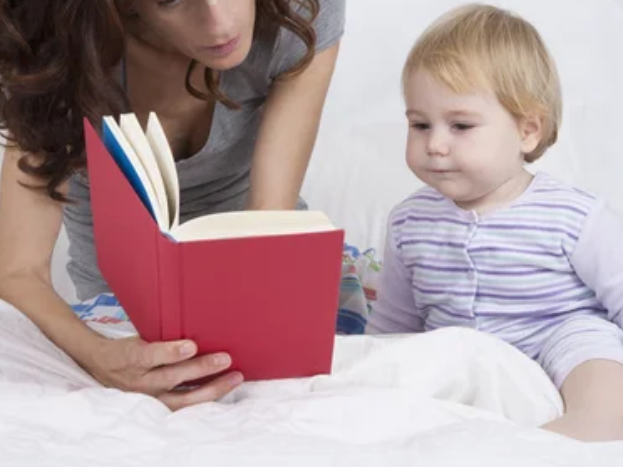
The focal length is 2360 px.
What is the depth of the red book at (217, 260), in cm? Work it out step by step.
Endpoints: (85, 121), (328, 373)
True size ~ 26.8 cm
Size in pixels = sqrt((328 - 85)**2 + (373 - 121)**2) = 350 px
Distance = focal length * true size / size in pixels = 2360 * 26.8 / 350 = 180.7 cm
